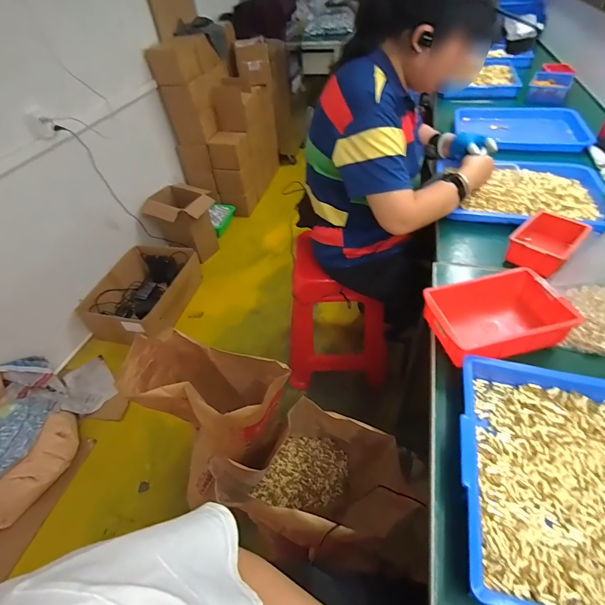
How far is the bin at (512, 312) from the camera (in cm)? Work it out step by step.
Opposite edges: (432, 333), (568, 302)
Actual span ≈ 23.2 cm
Span in pixels = √((568 − 432)² + (333 − 302)²) = 139 px
Focal length ≈ 350 px
Distance = focal length × actual span ÷ span in pixels = 350 × 23.2 ÷ 139 = 58.4 cm
